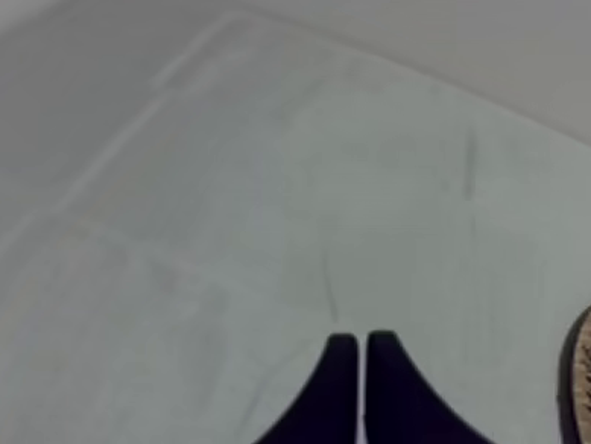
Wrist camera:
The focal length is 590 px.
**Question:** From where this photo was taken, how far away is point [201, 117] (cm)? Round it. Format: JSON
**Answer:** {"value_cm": 50}

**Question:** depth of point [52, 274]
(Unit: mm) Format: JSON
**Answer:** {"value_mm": 353}

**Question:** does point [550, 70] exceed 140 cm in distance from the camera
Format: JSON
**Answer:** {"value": false}

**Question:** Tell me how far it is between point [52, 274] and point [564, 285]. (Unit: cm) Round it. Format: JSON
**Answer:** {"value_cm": 38}

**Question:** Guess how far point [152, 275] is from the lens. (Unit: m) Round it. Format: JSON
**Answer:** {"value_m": 0.37}

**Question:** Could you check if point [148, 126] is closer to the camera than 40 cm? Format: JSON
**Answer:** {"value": false}

